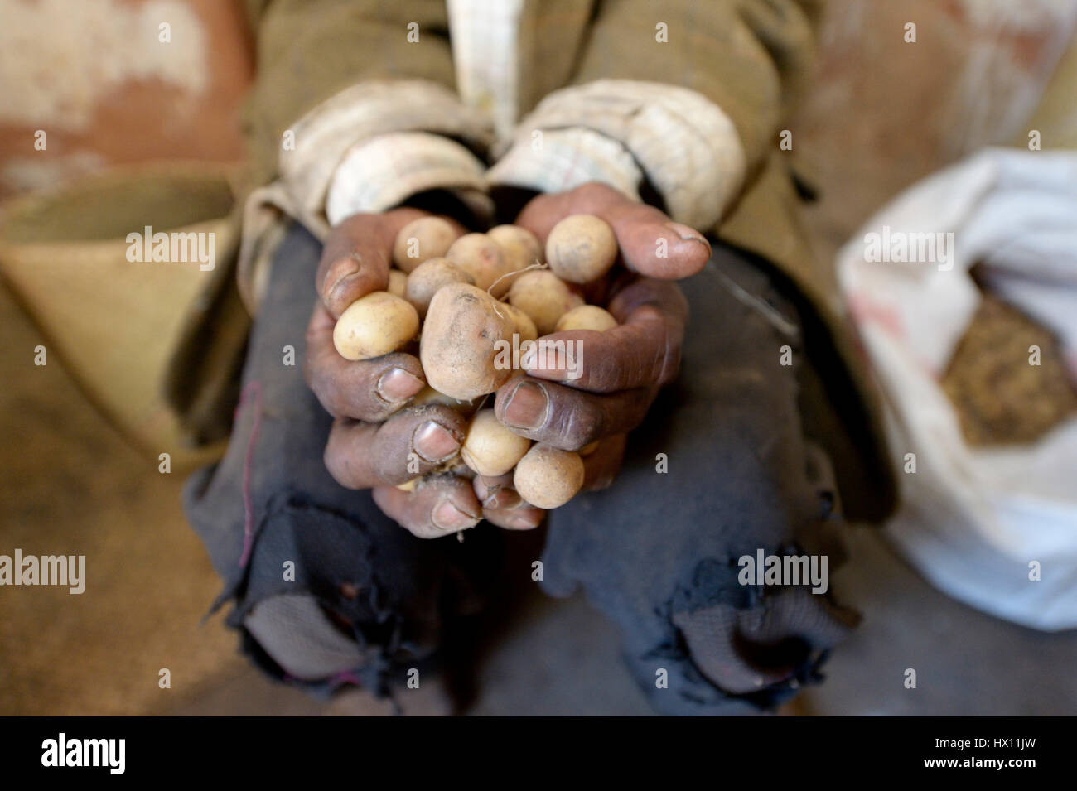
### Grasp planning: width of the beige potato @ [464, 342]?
1.8 inches

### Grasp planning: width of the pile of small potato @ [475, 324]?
5.7 inches

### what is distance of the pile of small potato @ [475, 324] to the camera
17.1 inches

